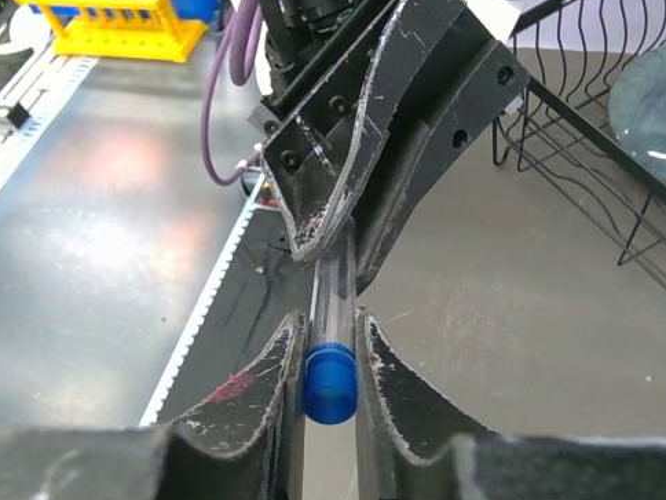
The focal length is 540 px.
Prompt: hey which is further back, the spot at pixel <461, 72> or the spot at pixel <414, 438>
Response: spot at pixel <461, 72>

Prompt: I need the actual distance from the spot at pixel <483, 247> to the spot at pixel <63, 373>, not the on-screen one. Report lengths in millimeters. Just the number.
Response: 429

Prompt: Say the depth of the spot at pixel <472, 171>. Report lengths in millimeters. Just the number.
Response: 576

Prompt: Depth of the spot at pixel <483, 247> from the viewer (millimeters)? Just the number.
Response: 525

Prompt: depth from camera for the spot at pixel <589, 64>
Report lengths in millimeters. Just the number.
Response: 634

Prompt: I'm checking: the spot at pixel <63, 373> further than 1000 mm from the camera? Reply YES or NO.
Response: NO

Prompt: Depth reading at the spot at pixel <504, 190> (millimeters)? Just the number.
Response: 555

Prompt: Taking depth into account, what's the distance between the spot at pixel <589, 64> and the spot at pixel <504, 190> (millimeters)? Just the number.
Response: 221

